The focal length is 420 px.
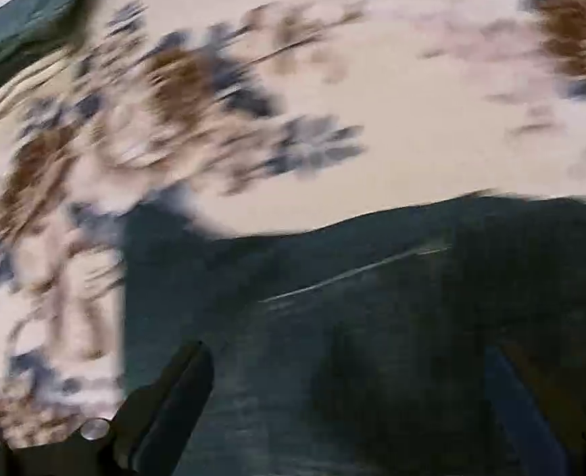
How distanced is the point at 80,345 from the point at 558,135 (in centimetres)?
41.4

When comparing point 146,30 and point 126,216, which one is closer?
point 126,216

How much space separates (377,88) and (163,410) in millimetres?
282

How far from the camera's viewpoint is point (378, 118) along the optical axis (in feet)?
0.955

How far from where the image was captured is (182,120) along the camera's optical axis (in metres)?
0.357

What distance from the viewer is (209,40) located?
0.390 metres

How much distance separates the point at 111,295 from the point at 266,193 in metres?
0.156

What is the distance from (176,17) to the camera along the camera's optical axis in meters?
0.431

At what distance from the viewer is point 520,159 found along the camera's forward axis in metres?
0.244

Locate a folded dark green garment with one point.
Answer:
[12, 42]

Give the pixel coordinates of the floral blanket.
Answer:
(411, 84)

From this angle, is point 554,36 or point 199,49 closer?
point 554,36

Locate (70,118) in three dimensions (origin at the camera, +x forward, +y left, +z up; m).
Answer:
(0.427, 0.272, 0.139)

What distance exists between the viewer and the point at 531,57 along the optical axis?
26.7cm

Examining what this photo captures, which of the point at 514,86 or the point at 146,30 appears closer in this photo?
the point at 514,86

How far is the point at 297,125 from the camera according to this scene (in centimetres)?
31.2

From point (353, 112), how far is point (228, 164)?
0.106 m

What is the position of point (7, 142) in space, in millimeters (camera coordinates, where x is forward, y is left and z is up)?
(463, 405, 128)

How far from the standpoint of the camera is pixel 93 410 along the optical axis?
0.287m
